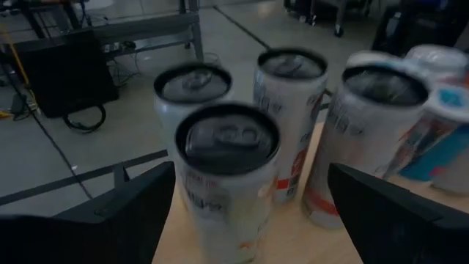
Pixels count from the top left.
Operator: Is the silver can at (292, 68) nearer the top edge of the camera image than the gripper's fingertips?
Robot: yes
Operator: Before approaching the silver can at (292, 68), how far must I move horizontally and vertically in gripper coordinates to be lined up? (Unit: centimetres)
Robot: right: 3.1 cm; up: 4.1 cm
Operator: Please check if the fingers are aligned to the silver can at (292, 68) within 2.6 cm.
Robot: no
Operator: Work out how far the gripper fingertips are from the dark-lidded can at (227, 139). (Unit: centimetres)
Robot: 2.4 cm
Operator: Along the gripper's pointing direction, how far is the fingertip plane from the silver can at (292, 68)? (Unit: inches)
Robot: 3.4 in
